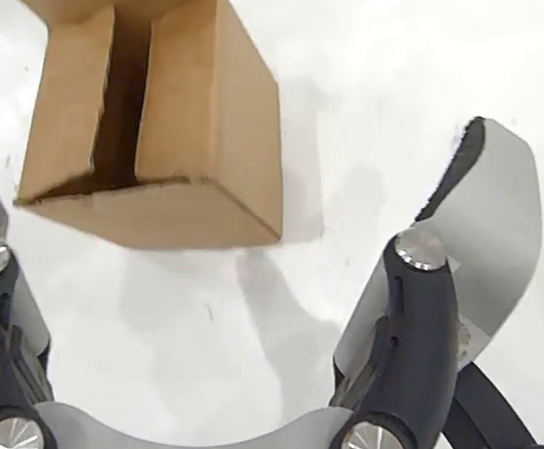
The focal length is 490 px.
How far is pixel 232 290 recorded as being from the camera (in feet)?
0.75

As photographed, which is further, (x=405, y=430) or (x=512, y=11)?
(x=512, y=11)

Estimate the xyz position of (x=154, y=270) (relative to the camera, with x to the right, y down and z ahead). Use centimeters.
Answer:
(-6.0, 2.4, 24.2)

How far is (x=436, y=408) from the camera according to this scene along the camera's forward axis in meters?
0.07

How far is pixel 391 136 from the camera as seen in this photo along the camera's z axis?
0.22 meters

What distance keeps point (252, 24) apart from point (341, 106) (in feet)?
0.23

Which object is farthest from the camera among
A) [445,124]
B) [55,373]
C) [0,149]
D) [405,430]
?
[0,149]

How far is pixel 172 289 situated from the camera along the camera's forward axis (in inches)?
9.34

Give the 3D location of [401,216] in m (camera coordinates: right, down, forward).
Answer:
(0.050, -0.001, 0.213)

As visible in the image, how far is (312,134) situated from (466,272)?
0.15 metres

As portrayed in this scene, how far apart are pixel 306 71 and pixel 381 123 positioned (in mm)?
46

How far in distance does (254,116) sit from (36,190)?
8.6 cm

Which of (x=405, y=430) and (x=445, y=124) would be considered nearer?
(x=405, y=430)

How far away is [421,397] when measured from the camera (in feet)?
0.23

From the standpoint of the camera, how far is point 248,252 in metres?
0.23

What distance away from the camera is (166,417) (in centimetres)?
22.6

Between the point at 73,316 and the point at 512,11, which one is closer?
the point at 512,11

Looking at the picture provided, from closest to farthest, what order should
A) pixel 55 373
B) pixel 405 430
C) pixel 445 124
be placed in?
pixel 405 430 < pixel 445 124 < pixel 55 373

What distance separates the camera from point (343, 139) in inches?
8.92

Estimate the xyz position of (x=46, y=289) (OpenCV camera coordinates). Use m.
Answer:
(-0.121, 0.037, 0.259)

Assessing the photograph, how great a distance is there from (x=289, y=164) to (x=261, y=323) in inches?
2.75

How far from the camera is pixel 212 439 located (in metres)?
0.22

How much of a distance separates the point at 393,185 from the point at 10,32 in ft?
0.91
